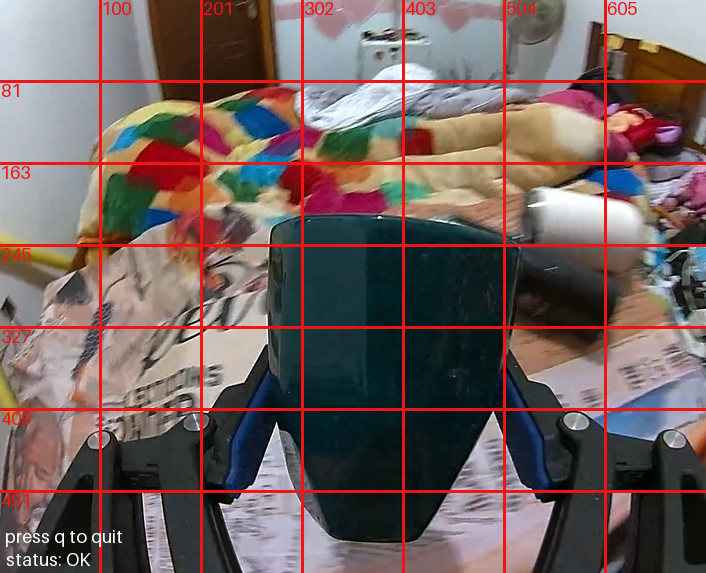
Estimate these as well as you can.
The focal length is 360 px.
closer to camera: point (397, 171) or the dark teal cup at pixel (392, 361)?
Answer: dark teal cup at pixel (392, 361)
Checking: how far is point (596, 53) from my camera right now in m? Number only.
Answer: 1.098
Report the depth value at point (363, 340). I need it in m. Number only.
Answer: 0.077
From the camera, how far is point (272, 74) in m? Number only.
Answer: 1.743
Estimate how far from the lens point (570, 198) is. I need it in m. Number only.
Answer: 0.320
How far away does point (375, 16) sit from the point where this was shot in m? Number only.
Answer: 1.606
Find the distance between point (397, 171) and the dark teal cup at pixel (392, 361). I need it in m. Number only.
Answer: 0.660
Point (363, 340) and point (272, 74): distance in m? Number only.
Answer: 2.098
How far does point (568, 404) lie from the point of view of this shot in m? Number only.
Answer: 0.259
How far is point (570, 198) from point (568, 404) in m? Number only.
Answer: 0.209
